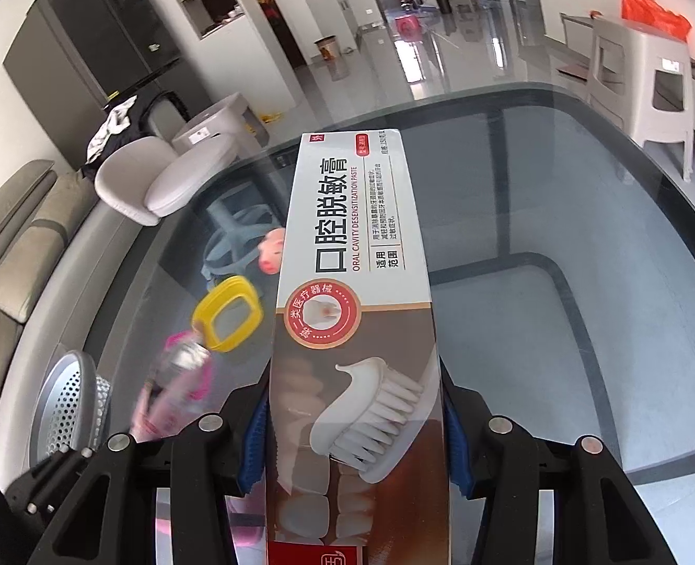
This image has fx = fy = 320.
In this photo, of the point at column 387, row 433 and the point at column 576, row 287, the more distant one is the point at column 576, row 287.
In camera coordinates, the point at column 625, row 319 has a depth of 172mm.
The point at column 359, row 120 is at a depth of 479mm.
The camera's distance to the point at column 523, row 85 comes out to 390mm.
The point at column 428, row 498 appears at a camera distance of 69mm.
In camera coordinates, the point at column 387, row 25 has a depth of 3661mm.
